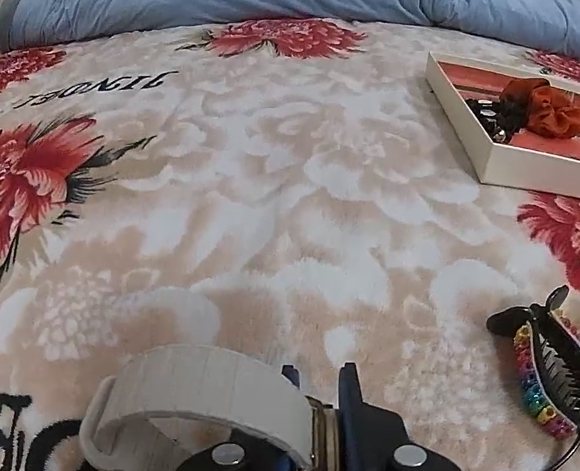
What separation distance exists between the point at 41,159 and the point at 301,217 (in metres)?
0.252

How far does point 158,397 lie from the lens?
7.9 cm

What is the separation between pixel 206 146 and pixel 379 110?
0.544ft

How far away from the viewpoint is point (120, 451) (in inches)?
3.41

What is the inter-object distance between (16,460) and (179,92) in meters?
0.381

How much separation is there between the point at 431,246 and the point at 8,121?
510 millimetres

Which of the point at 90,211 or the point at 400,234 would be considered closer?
the point at 400,234

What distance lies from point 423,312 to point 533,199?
0.154 meters

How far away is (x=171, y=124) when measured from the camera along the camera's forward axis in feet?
1.159

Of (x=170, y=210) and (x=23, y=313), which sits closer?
(x=23, y=313)

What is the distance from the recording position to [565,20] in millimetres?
635

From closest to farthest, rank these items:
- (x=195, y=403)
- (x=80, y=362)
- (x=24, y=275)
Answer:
(x=195, y=403), (x=80, y=362), (x=24, y=275)

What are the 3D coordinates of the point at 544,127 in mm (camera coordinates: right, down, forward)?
(248, -114, 338)

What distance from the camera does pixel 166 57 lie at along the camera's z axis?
54.3cm

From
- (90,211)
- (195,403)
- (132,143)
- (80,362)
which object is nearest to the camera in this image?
(195,403)

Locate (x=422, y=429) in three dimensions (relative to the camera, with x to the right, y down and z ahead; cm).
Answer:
(5.4, 7.9, 14.7)

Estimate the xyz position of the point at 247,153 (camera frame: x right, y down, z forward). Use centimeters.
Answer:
(-3.3, -6.3, 30.6)

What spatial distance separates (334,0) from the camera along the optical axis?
680mm

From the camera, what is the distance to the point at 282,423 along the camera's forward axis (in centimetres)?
8.2

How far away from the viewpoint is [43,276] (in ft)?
0.690

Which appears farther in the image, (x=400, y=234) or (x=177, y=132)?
(x=177, y=132)

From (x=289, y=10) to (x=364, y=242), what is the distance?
63.9cm

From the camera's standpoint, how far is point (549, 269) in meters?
0.214
